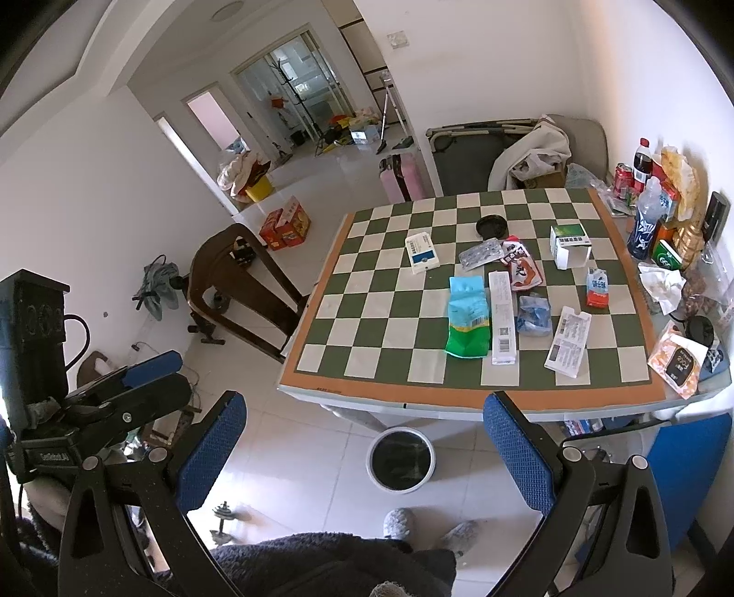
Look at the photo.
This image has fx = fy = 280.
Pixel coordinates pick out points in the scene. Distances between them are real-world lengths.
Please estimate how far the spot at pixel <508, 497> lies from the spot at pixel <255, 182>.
4.13 m
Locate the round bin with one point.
<403, 465>
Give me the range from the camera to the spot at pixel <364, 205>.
2.38 m
